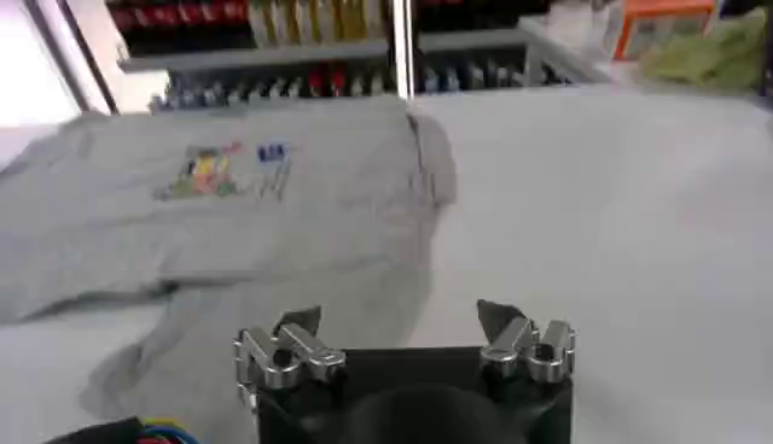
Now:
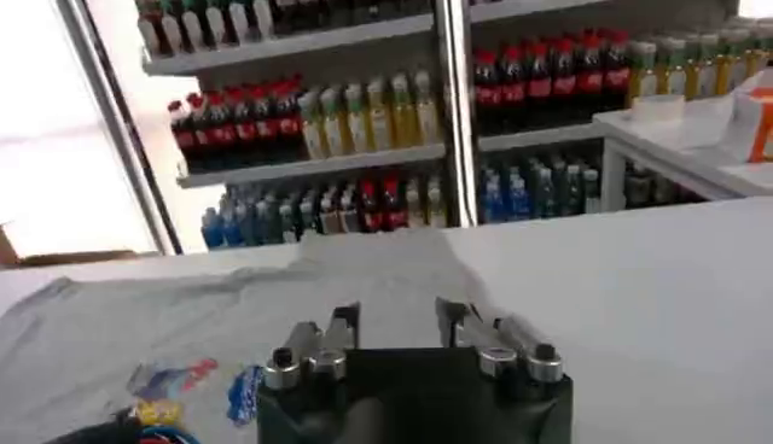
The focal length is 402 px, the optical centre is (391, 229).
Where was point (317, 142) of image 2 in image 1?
[263, 31]
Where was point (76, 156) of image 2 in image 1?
out of view
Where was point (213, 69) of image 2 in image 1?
out of view
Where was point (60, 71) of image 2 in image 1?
out of view
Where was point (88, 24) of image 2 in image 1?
out of view
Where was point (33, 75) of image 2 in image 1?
out of view
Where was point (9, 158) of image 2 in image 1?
out of view
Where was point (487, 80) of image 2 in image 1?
out of view
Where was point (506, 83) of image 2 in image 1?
out of view
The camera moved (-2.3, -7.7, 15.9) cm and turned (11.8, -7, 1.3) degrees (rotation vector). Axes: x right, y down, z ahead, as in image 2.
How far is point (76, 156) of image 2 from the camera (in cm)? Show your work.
In image 1: out of view, so can't triangulate
Estimated depth ≈ 200.7 cm
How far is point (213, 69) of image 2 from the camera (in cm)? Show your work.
In image 1: out of view, so can't triangulate
Estimated depth ≈ 145.7 cm
